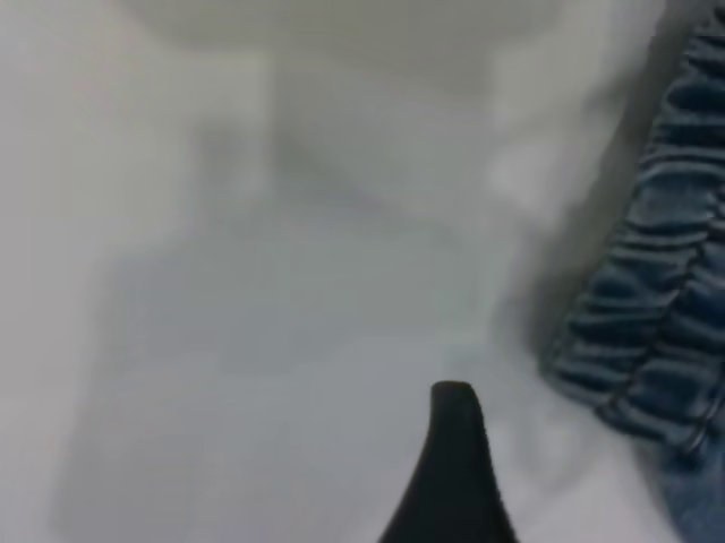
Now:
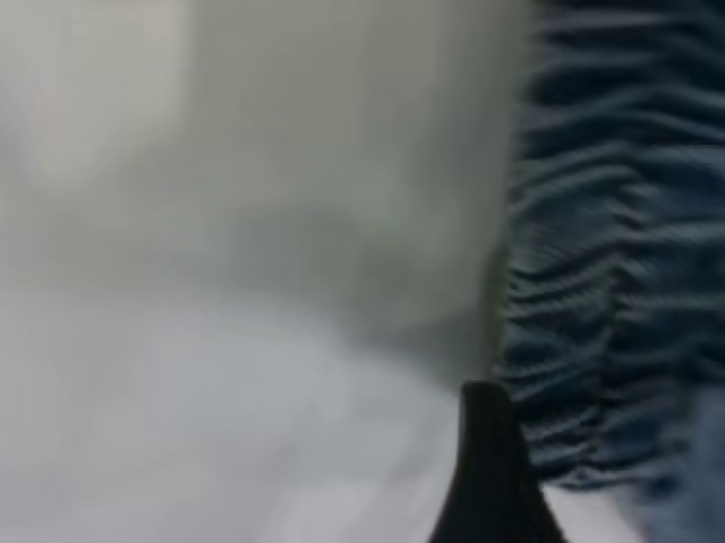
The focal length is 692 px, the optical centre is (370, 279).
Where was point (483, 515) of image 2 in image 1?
on the gripper
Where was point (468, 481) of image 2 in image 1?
on the gripper
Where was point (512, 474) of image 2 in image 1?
on the gripper
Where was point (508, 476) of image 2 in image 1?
on the gripper
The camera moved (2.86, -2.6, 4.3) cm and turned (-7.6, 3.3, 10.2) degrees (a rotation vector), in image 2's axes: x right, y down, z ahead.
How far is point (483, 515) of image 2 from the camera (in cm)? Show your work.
Match in image 1: it moves with the camera, so can't triangulate
Depth ~ 8.5 cm
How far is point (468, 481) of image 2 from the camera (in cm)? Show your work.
Match in image 1: it moves with the camera, so can't triangulate
Depth ~ 9.3 cm
